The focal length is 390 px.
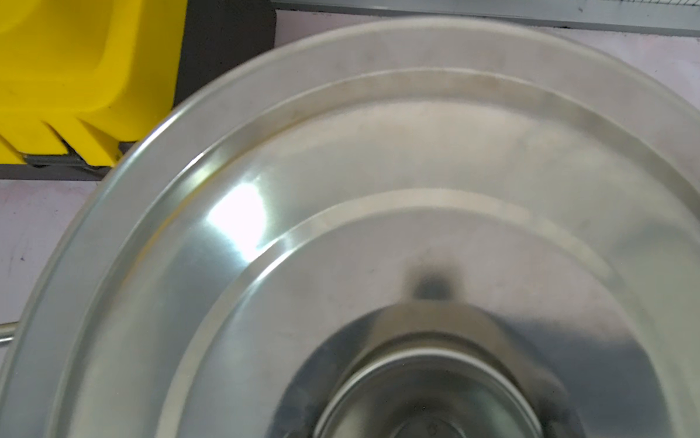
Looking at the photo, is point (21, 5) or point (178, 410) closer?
point (178, 410)

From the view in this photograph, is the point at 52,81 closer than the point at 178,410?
No

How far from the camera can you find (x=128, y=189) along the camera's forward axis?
5.78 inches

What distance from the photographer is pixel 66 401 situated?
0.449ft

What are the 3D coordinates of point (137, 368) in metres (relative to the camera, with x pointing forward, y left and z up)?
(0.133, 0.062, -0.042)

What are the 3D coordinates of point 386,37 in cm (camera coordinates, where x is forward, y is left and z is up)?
(13.6, -1.4, 5.8)

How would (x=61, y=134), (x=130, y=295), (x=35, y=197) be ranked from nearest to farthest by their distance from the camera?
(x=130, y=295) → (x=61, y=134) → (x=35, y=197)

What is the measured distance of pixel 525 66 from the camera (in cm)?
12.2

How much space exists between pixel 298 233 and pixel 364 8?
0.943 feet

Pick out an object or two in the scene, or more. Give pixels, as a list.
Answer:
- round steel lid (416, 156)

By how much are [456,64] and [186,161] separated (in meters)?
0.095

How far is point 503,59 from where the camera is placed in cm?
12.4

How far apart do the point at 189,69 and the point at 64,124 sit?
5.6 cm

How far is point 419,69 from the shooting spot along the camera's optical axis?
13.0cm

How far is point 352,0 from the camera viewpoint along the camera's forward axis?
35.5 cm

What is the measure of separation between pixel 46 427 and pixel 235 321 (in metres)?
0.064

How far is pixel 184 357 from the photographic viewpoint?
0.129 m

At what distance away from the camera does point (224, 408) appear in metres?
0.121
